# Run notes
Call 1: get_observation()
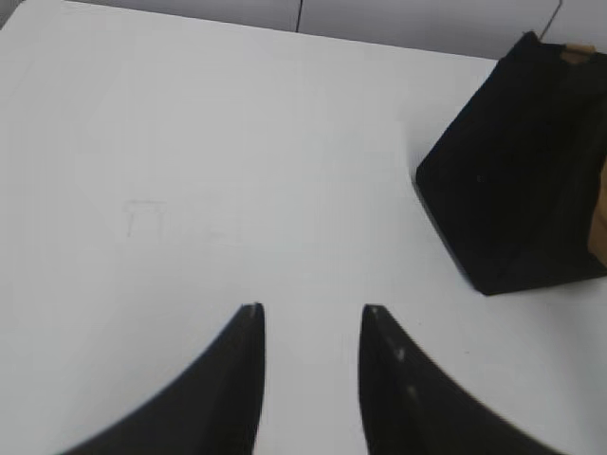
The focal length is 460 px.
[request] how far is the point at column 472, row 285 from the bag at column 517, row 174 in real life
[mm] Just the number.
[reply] 103
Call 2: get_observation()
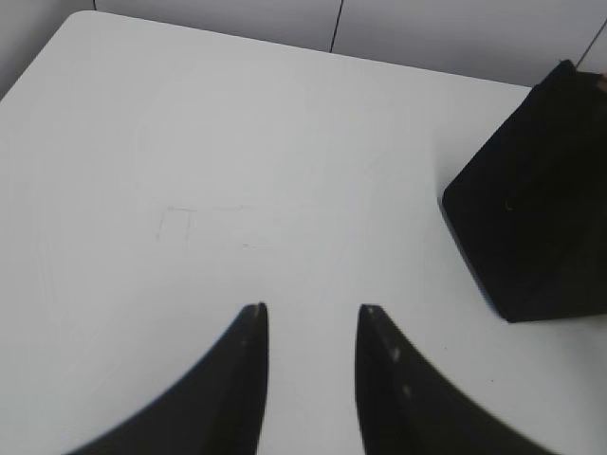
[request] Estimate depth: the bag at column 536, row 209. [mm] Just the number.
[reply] 348
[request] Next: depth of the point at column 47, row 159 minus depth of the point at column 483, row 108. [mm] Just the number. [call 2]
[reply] -161
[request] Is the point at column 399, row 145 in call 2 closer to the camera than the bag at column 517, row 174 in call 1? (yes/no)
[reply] No
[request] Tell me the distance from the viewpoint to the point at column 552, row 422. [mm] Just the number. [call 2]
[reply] 328
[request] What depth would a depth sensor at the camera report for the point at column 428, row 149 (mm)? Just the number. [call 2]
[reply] 525
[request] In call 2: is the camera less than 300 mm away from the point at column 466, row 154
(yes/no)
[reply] No
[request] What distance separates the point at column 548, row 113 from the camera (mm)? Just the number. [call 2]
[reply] 336
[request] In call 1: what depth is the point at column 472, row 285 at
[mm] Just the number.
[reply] 390
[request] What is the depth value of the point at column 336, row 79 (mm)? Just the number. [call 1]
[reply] 572
